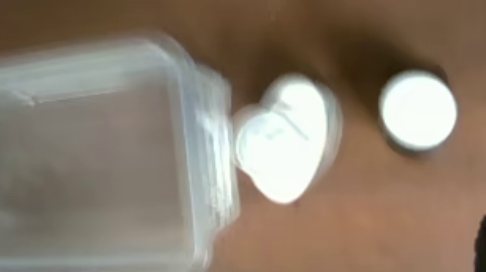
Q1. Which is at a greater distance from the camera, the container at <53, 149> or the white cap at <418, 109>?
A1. the container

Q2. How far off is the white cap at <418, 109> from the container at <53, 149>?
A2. 28.9 centimeters

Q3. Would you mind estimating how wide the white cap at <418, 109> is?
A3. 2.9 centimeters

